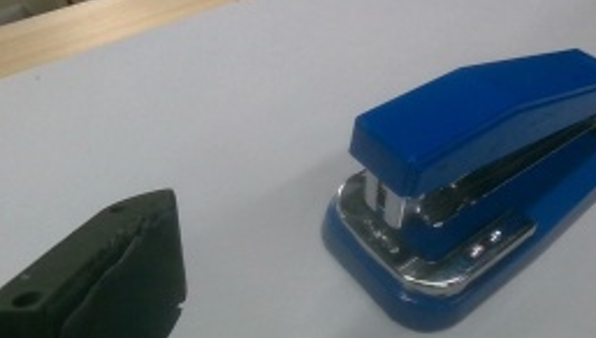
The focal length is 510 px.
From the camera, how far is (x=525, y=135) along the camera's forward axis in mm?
142

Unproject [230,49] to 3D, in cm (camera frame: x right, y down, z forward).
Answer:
(-3.3, -6.0, 25.9)

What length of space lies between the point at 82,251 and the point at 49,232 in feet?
0.41

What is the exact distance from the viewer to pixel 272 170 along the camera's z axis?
197 millimetres

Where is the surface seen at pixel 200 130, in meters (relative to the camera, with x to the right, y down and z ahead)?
(-0.040, -0.016, 0.217)

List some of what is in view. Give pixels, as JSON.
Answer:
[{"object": "stapler", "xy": [492, 172]}]

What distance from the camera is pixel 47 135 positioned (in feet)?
0.72

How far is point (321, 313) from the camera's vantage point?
0.15 metres

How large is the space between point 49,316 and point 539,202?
0.15m

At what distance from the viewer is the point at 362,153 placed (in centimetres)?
12.9

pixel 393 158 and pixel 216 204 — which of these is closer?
pixel 393 158

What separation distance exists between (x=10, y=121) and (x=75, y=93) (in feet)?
0.09

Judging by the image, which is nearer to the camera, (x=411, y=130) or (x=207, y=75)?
(x=411, y=130)

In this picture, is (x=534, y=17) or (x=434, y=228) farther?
(x=534, y=17)

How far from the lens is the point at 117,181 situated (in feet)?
0.65

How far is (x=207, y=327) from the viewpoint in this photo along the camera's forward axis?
152mm

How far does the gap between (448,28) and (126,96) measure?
16.4 centimetres

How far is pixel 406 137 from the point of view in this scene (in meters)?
0.12
